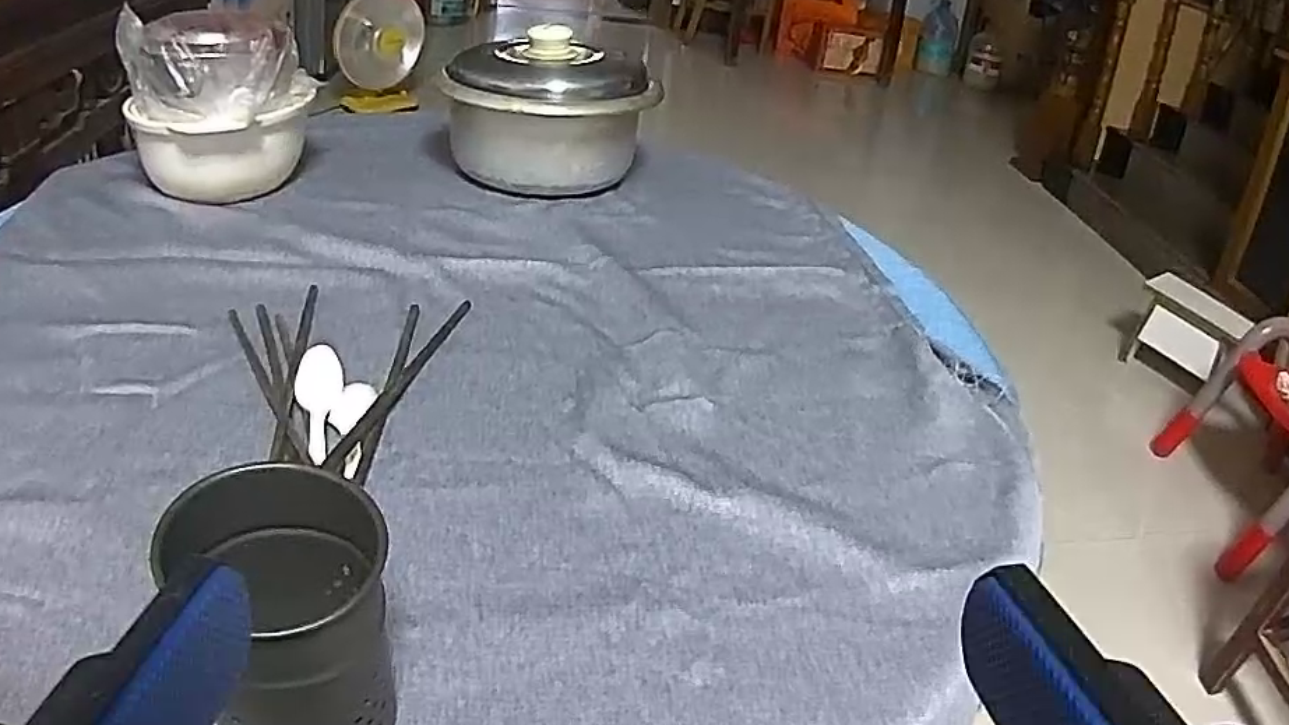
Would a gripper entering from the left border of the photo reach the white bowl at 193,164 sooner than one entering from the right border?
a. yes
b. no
a
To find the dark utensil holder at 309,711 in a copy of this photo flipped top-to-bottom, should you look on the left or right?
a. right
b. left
b
